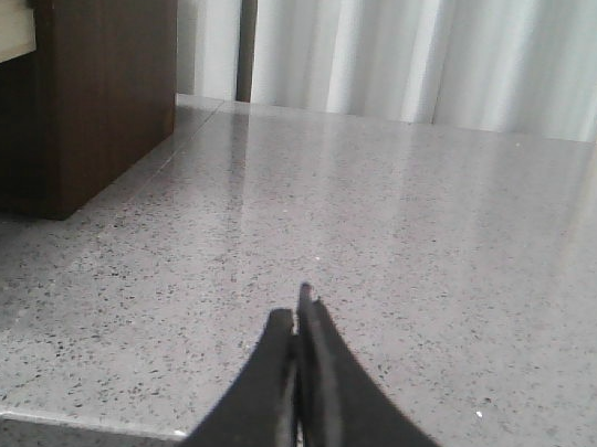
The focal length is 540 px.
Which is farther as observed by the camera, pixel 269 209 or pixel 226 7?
pixel 226 7

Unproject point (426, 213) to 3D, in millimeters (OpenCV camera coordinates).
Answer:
(110, -9, 470)

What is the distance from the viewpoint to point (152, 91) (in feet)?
1.673

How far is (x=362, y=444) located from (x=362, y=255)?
317 millimetres

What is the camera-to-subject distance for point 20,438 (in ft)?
0.737

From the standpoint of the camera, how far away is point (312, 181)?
1.674ft

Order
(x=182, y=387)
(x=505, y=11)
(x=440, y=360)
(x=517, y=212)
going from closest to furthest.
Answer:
(x=182, y=387)
(x=440, y=360)
(x=517, y=212)
(x=505, y=11)

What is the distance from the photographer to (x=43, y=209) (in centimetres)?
37.3

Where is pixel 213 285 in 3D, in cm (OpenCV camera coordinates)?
(-5.0, 3.7, 32.5)

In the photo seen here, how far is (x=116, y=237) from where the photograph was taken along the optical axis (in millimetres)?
365

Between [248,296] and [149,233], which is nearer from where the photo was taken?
[248,296]

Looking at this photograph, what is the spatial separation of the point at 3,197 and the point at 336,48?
1.671 ft

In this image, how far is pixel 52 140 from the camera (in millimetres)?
351

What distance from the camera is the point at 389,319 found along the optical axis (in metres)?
0.313

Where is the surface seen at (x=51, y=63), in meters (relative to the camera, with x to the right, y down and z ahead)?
(-0.151, -0.098, 0.330)

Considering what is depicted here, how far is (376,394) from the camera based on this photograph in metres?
0.081

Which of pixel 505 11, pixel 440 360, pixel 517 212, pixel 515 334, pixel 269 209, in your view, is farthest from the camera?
pixel 505 11

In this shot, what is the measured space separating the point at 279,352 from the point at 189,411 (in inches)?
6.21

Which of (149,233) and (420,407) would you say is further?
(149,233)

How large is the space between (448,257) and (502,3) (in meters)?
0.484

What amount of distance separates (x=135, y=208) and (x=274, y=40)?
0.429 meters

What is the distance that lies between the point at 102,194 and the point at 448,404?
0.981 feet

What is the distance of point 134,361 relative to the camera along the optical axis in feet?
0.842
